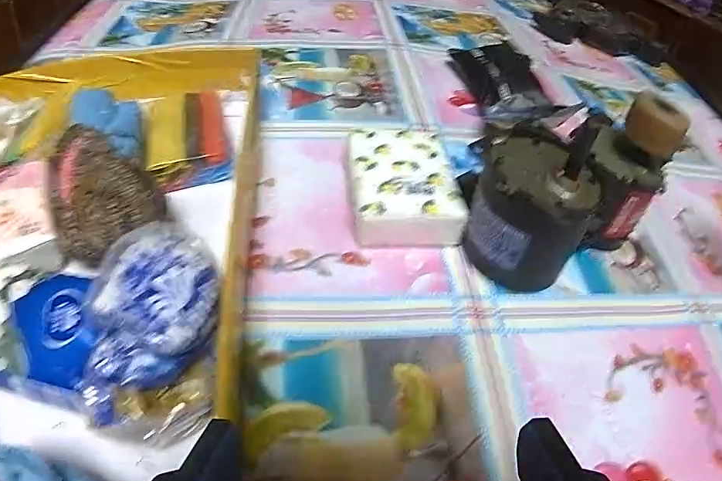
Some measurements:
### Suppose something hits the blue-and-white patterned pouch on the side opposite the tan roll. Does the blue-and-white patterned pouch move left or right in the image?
right

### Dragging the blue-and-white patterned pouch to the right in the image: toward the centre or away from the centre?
toward the centre

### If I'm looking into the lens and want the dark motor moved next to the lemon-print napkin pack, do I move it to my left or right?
right

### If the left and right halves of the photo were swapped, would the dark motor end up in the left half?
yes

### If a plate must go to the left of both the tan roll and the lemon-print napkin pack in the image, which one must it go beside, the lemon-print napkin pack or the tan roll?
the lemon-print napkin pack

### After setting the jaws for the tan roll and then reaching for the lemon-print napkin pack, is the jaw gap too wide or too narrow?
too narrow

